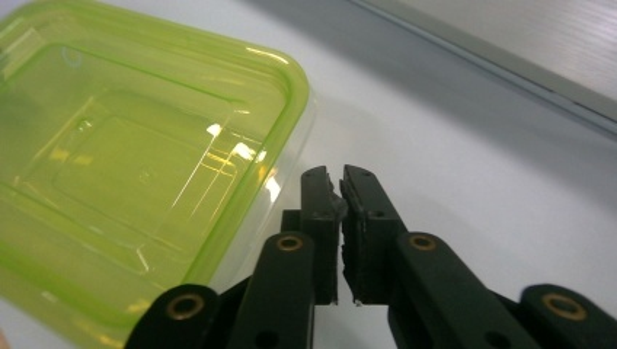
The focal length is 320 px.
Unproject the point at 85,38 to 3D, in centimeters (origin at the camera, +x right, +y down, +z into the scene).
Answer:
(-15.0, -9.1, 21.1)

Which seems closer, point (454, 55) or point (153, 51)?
point (454, 55)

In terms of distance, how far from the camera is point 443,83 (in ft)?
0.563

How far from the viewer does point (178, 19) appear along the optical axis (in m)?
0.211

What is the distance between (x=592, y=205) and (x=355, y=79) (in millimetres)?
125

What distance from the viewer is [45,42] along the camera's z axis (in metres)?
0.210

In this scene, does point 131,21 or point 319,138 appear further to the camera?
point 131,21

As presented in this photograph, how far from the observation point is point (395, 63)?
7.10 inches

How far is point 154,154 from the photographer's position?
0.166 m

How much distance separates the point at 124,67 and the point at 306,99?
0.119 metres

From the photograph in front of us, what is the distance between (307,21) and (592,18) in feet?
0.506

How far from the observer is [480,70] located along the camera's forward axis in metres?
0.173

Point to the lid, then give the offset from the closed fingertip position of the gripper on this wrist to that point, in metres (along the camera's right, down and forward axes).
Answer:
[124,167], offset (-0.104, -0.010, 0.051)

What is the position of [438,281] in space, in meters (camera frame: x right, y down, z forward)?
(0.024, 0.020, 0.058)

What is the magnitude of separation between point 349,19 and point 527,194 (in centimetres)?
14.1

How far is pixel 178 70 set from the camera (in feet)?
0.631

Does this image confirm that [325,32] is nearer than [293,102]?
No

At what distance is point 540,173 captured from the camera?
0.145 metres
